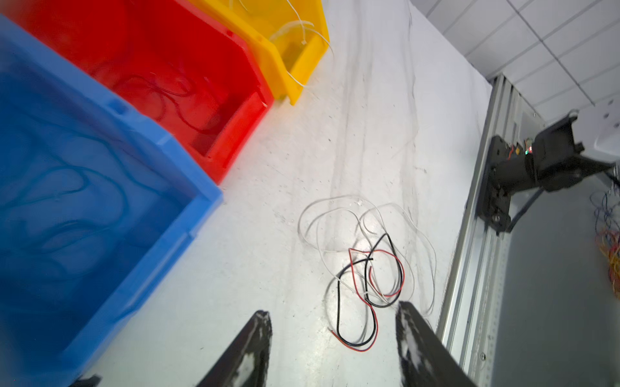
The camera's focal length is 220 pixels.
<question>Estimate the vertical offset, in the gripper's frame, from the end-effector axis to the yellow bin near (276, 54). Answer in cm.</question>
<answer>up by 11</answer>
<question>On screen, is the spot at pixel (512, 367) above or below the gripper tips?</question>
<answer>below</answer>
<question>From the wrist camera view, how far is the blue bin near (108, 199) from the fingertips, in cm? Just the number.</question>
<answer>23</answer>
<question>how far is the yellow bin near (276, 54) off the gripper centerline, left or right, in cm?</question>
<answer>left by 5</answer>
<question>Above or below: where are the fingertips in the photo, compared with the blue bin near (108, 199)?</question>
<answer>below</answer>
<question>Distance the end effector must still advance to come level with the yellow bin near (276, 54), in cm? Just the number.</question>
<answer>20</answer>
